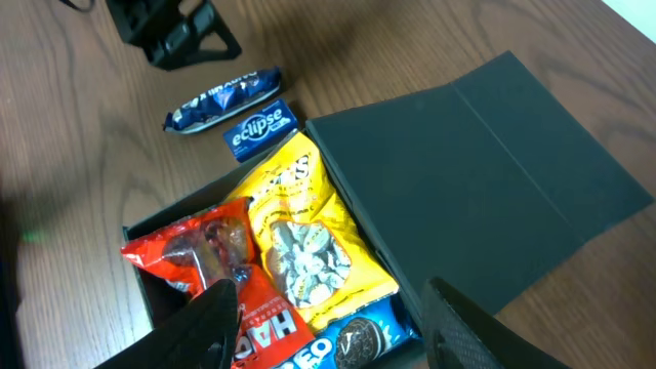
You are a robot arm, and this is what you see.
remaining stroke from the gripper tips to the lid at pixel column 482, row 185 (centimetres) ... 20.2
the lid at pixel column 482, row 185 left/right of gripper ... right
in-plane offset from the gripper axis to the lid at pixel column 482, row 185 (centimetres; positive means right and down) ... 14.1, 5.6
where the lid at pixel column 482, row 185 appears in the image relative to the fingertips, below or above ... above
